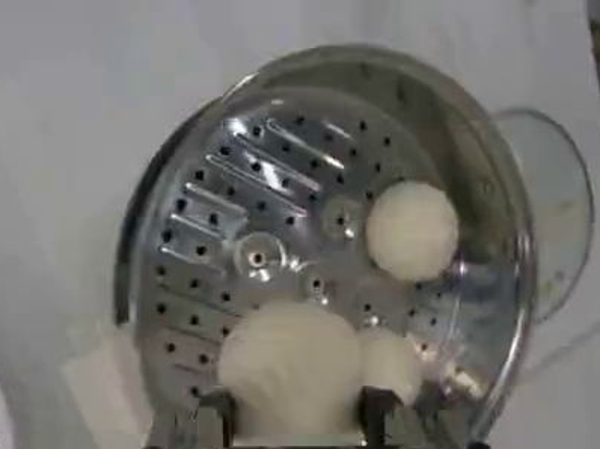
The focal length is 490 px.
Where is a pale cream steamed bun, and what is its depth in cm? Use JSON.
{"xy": [413, 220], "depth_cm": 35.7}
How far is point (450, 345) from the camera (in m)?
0.41
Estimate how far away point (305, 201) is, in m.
0.36
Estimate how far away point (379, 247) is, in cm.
37.4
